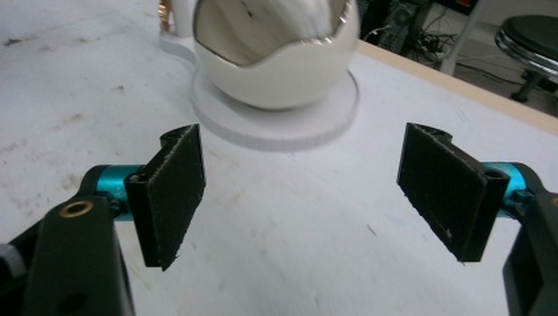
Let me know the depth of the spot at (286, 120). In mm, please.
250 mm
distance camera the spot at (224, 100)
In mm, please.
263 mm
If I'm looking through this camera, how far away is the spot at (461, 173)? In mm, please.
79 mm
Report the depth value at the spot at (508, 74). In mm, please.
1657 mm
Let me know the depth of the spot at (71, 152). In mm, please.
228 mm
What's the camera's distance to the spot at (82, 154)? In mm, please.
226 mm
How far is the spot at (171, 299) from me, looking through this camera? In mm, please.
161 mm
